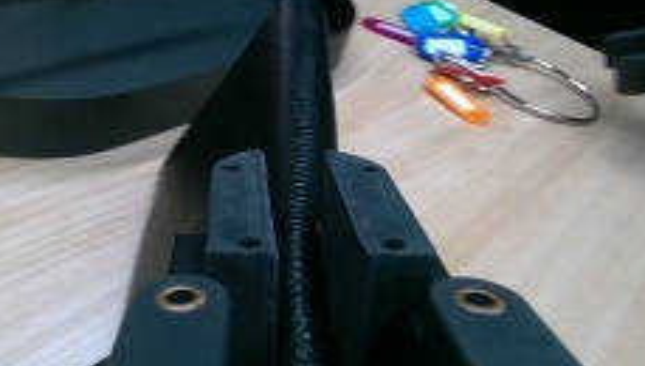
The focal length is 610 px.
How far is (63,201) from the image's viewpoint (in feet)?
0.754

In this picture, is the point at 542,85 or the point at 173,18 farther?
the point at 542,85

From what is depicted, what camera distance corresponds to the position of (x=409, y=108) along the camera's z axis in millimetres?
379

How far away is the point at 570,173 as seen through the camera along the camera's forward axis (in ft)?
1.221

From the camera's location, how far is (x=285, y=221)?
0.117 m

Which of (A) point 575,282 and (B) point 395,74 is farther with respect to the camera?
(B) point 395,74

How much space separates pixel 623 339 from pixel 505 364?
0.768 ft

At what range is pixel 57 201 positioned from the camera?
0.229 metres

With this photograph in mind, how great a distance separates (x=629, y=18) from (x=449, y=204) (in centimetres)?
62.5

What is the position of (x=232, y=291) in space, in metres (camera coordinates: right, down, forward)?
(-0.012, 0.014, 0.078)

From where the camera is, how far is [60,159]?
0.247 m

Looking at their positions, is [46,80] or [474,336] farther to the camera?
[46,80]

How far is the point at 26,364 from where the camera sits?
0.173 metres

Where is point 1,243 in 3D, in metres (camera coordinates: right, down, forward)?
(-0.114, 0.022, 0.204)

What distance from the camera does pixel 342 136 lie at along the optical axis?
0.332 m

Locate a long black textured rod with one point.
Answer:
[299, 114]

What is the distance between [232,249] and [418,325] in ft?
0.083

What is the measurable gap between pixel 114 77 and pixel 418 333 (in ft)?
0.882
